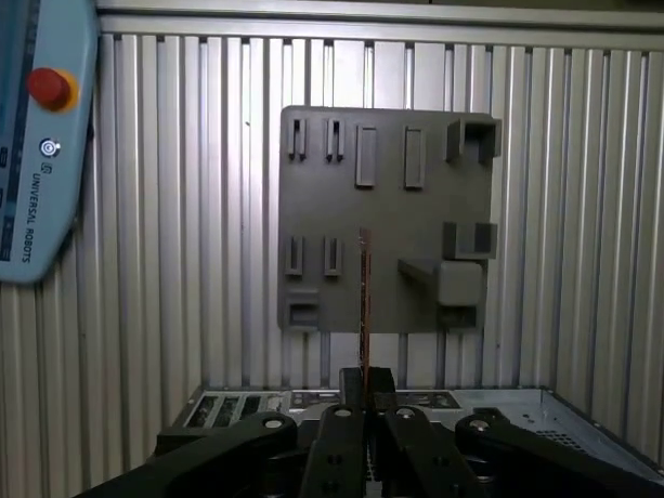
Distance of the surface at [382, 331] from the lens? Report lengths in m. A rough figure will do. 0.42 metres.
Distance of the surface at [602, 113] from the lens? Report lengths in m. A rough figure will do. 0.43 metres.
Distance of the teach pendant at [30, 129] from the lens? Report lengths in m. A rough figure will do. 0.37 metres.
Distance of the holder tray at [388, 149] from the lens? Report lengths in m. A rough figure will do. 0.41 metres.
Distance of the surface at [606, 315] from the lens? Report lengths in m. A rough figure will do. 0.44 metres.
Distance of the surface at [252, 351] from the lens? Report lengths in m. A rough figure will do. 0.42 metres.
